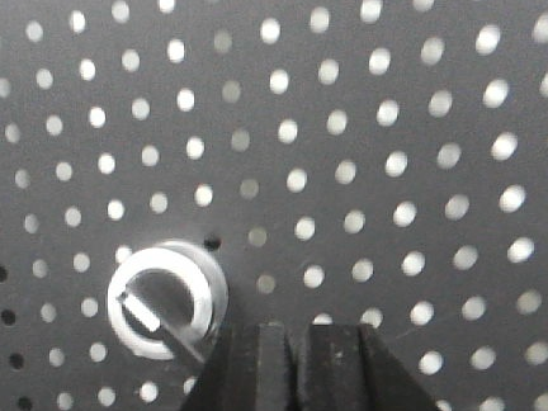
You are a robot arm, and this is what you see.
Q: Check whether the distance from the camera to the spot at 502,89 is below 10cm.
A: No.
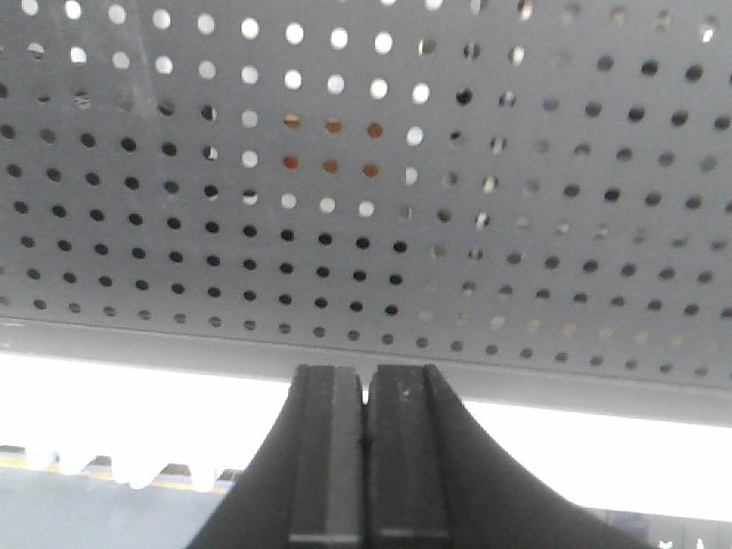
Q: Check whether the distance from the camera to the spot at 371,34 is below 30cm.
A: Yes.
